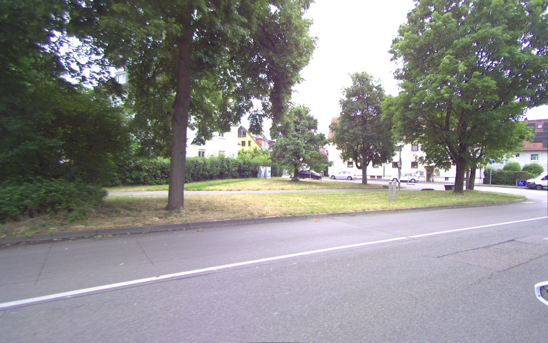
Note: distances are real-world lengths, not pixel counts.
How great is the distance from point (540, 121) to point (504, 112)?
153 ft

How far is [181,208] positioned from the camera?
30.0ft

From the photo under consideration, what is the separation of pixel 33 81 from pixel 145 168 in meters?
14.1

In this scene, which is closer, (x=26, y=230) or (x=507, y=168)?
(x=26, y=230)

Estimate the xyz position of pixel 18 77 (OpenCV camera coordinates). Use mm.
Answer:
(-6353, -2280, 6930)

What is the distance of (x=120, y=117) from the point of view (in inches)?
395

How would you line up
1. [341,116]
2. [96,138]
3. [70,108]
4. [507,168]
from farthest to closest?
[507,168]
[341,116]
[96,138]
[70,108]

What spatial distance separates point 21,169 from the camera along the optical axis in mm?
7668

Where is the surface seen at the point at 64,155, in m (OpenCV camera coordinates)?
(-6.32, -0.52, 8.37)

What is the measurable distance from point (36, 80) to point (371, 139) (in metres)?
25.6

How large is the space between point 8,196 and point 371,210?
1137 centimetres

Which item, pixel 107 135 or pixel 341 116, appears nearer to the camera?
pixel 107 135

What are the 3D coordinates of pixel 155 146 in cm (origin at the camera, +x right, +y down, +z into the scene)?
(-485, -105, 1135)

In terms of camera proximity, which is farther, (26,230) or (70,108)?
(70,108)

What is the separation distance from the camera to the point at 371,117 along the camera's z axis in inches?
1116

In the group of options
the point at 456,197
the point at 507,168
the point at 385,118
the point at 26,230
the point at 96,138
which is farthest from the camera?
the point at 507,168

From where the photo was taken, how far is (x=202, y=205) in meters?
9.76

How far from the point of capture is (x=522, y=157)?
168 feet

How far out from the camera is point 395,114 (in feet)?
66.9

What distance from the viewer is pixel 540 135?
166 ft

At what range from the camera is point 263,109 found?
11482 mm

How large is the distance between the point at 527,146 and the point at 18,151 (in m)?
67.9

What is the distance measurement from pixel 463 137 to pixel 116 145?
20017 mm
